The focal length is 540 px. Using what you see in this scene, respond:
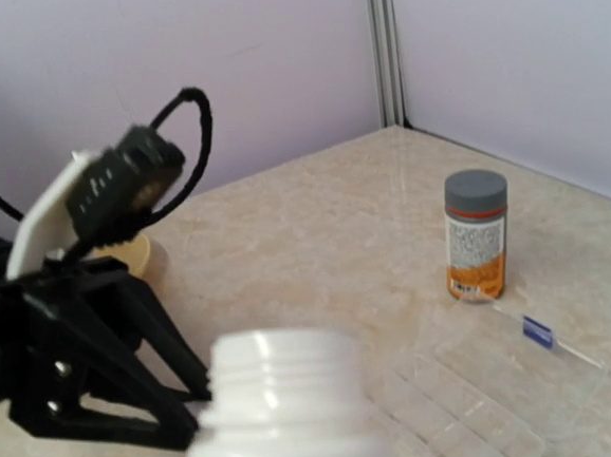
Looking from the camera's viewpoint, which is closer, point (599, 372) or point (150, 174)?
point (150, 174)

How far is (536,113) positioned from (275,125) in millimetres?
397

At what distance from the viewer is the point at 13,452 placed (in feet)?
1.24

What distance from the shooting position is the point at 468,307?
1.510 ft

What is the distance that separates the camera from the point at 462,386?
381 millimetres

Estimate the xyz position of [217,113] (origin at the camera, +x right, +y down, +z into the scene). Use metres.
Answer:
(-0.133, -0.174, 0.799)

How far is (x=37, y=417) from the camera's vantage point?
21.8cm

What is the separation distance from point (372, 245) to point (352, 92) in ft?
1.37

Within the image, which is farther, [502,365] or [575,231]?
[575,231]

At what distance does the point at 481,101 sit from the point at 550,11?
18.9cm

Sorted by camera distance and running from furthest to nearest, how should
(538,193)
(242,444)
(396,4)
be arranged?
(396,4), (538,193), (242,444)

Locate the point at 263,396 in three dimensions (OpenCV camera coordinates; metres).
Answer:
(-0.006, 0.024, 0.075)

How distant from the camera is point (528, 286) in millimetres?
471

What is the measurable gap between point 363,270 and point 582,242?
228 millimetres

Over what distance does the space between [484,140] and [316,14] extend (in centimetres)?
32.9

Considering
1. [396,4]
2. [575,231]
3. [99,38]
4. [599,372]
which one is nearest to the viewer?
[599,372]

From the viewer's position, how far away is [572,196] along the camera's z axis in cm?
60.1

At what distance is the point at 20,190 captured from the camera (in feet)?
2.26

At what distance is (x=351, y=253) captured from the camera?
56.9 centimetres

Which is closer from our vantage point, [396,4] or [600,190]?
[600,190]

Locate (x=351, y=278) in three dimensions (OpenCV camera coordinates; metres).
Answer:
(0.045, 0.049, 0.529)

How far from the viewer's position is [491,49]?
0.71 m

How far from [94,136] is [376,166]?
401mm
